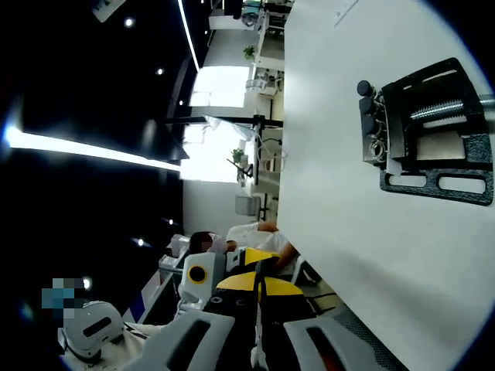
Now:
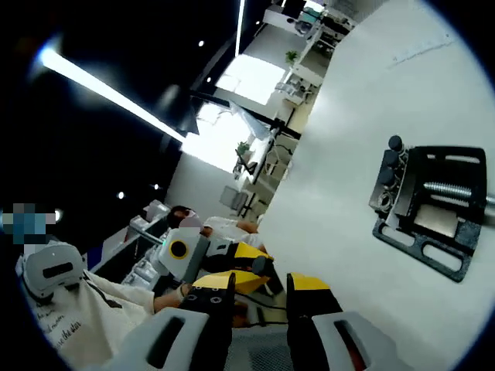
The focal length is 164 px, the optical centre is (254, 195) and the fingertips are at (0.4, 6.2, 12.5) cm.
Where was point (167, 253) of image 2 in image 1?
[188, 281]
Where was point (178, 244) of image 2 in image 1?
[195, 269]
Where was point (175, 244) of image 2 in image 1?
[193, 270]
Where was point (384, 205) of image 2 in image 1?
[377, 155]
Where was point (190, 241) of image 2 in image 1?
[206, 262]
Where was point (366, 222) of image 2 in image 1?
[371, 179]
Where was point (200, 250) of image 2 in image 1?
[219, 267]
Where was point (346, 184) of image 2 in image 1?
[337, 150]
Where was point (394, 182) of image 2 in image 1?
[378, 128]
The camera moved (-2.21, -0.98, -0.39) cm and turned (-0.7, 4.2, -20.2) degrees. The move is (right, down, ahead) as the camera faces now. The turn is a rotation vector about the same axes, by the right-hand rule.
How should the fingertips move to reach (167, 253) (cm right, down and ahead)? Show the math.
In image 1: (188, 281)
Lens distortion: too large to triangulate
Depth: about 18.7 cm
Right of the camera: about -11.7 cm
Down from the camera: about 7.7 cm
Offset = (right, down, depth) - fingertips = (-11.7, 7.7, 18.7) - (0.4, 6.2, 12.5) = (-12.1, 1.5, 6.2) cm
Is that point where the fingertips would close? no
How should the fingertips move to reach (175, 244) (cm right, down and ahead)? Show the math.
In image 1: (193, 270)
Lens distortion: too large to triangulate
Depth: about 19.8 cm
Right of the camera: about -10.7 cm
Down from the camera: about 6.7 cm
Offset = (right, down, depth) - fingertips = (-10.7, 6.7, 19.8) - (0.4, 6.2, 12.5) = (-11.1, 0.5, 7.3) cm
Is that point where the fingertips would close? no
